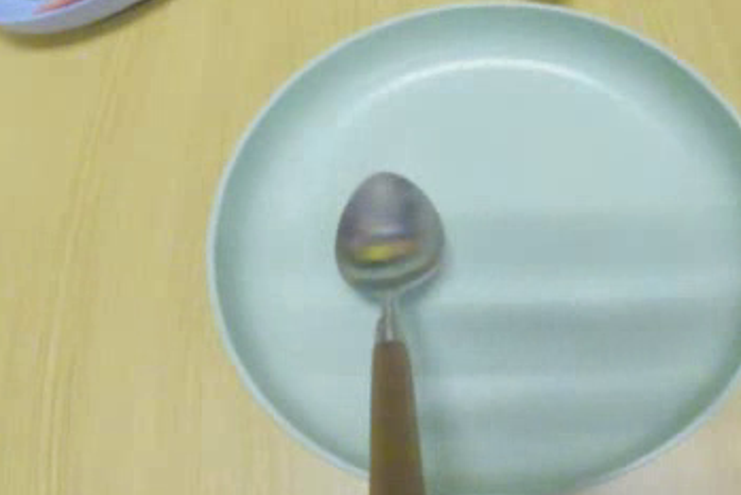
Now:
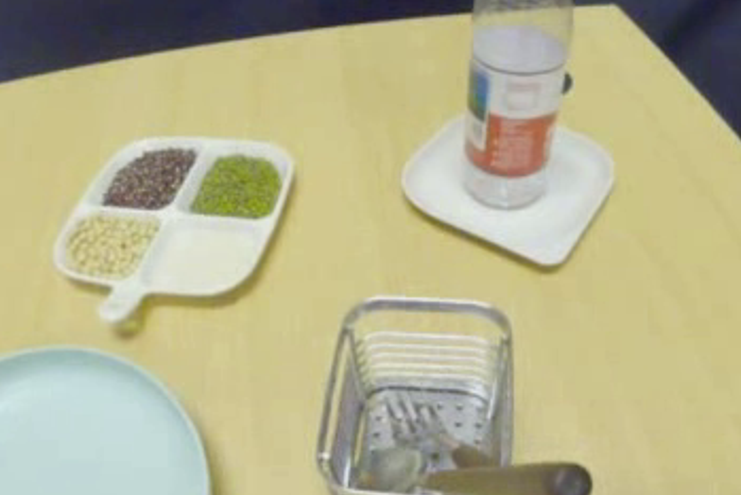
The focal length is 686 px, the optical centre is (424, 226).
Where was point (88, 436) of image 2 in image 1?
[546, 122]
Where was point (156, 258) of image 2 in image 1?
out of view
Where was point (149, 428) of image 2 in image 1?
[642, 109]
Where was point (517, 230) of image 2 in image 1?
out of view
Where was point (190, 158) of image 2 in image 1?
out of view
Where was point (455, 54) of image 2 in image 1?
out of view
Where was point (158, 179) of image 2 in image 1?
out of view
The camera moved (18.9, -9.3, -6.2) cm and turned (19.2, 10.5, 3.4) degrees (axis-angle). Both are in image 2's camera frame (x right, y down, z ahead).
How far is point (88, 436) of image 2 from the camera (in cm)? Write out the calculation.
Match in image 1: (546, 122)
Lens distortion: too large to triangulate
Depth by eye ≈ 33.7 cm
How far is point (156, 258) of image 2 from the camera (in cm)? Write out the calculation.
Match in image 1: out of view, so can't triangulate
Depth by eye ≈ 43.8 cm
